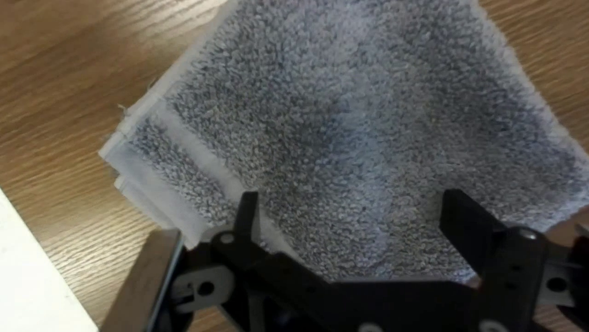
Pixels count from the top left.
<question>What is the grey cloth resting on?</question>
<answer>The grey cloth is resting on a brown wood-grain surface.</answer>
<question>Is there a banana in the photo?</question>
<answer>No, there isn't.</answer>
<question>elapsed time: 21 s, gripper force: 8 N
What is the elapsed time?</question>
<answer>The elapsed time is 21 s.</answer>
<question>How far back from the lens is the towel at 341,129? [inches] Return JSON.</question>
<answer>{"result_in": 6.2}</answer>
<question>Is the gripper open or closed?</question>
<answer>The gripper is open, with its two black fingers spread apart.</answer>
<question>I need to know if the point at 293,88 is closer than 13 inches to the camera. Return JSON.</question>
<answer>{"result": true}</answer>
